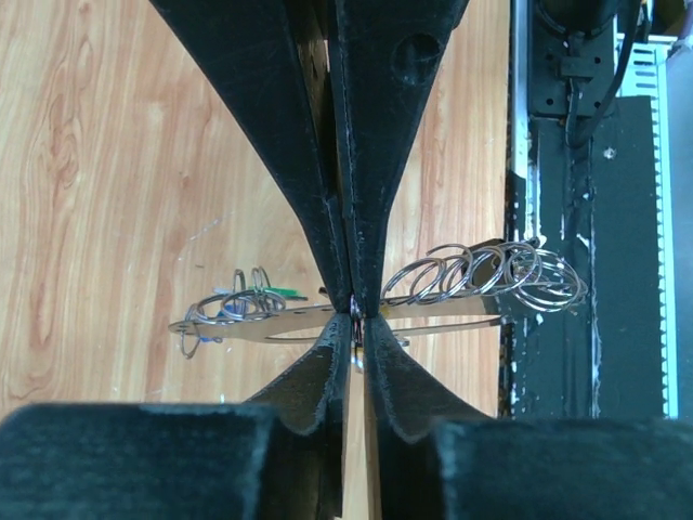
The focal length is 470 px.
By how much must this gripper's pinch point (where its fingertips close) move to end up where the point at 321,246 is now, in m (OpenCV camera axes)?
(-0.010, -0.022, -0.034)

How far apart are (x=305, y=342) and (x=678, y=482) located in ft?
1.129

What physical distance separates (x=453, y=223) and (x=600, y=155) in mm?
136

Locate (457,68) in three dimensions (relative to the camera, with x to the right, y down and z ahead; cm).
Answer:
(9.5, -16.3, 39.7)

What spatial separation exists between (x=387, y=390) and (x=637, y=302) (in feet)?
1.165

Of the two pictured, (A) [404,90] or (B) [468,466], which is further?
(A) [404,90]

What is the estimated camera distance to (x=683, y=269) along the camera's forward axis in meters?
0.365

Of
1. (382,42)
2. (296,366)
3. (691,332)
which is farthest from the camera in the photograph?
(691,332)

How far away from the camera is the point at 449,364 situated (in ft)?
1.184

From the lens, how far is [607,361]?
1.166 feet

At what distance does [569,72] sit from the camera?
1.256ft

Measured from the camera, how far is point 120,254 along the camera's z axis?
0.380 meters

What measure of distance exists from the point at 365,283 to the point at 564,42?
37.4cm

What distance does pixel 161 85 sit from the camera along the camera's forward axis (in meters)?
0.400

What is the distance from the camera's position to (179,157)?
1.281 feet

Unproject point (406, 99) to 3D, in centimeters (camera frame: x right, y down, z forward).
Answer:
(1.1, -2.9, 8.4)

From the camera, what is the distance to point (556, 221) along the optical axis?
37.5 centimetres

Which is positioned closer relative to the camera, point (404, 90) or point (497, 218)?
point (404, 90)

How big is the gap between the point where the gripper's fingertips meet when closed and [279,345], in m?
0.230

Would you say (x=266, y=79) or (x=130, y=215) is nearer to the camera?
(x=266, y=79)

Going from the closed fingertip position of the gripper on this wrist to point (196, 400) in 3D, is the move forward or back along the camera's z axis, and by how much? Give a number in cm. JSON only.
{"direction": "forward", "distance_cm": 21.3}

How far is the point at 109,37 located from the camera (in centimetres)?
40.8

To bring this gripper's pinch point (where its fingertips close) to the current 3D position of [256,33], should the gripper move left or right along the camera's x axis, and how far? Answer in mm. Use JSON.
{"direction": "left", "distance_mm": 18}

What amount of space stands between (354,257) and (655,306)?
0.347 metres

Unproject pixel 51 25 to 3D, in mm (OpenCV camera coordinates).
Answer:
(-255, -202, 411)

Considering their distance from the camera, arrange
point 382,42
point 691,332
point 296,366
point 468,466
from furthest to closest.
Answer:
point 691,332, point 296,366, point 382,42, point 468,466

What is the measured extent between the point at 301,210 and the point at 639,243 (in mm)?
359
